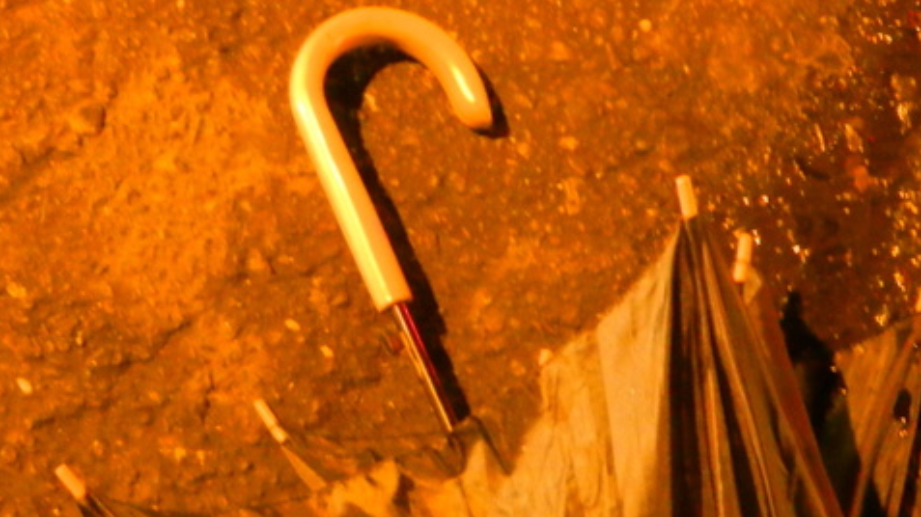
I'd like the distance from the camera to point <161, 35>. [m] 1.118 m.
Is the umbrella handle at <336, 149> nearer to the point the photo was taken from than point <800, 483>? No.
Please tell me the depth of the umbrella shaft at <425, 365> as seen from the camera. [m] 1.049 m.
